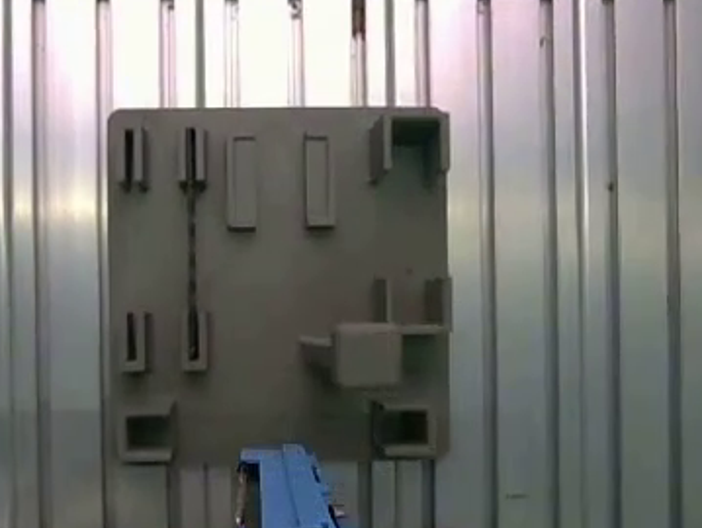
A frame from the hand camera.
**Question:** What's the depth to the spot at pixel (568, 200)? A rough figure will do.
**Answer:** 520 millimeters.

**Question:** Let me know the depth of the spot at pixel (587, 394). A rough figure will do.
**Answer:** 511 millimeters.

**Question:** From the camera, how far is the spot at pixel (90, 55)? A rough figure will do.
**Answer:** 478 millimeters.

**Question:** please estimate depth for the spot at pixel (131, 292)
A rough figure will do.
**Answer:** 462 millimeters.

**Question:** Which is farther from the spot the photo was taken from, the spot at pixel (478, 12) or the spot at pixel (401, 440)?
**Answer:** The spot at pixel (478, 12).

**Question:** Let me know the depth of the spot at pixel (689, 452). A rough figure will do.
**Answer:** 518 millimeters.

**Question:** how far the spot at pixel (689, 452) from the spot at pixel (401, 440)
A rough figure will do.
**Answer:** 197 millimeters.

